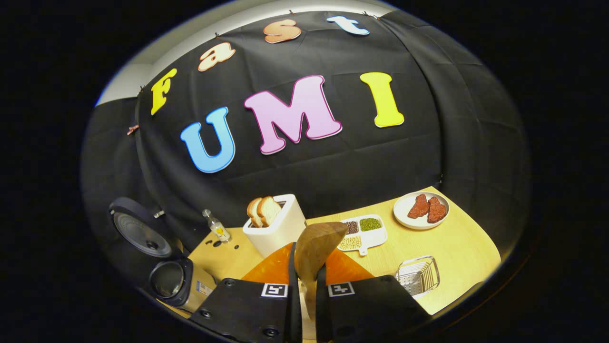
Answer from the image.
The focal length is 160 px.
Q1. Depth to pixel column 372, row 174, please.
A1. 25.5 inches

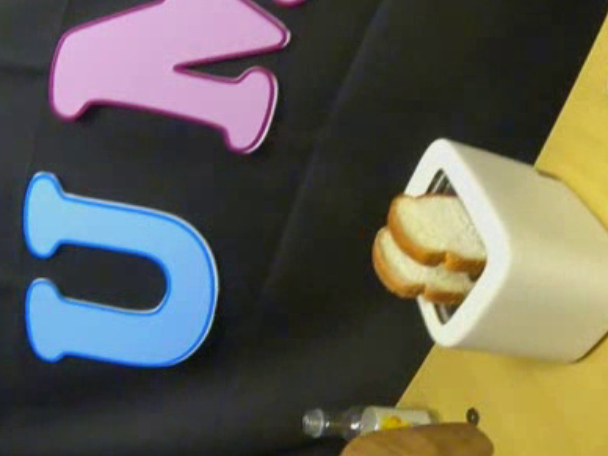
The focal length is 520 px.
Q2. Depth to pixel column 519, row 445, please.
A2. 18.3 inches

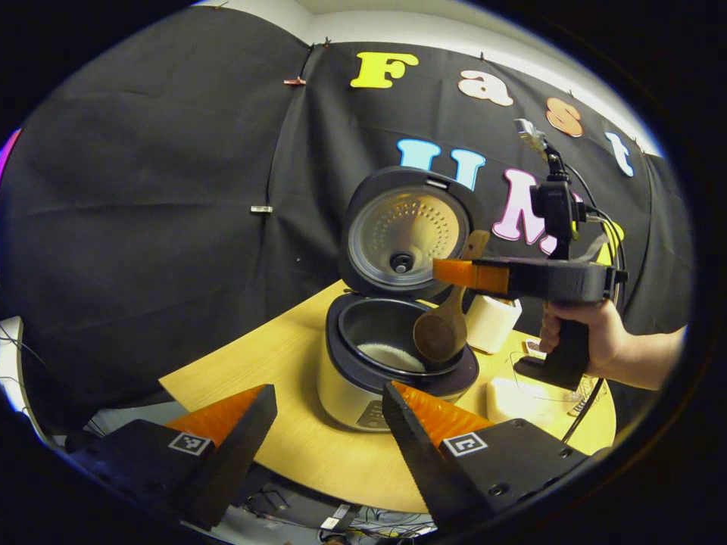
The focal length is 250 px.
Q3. Depth to pixel column 422, row 154, please.
A3. 31.7 inches

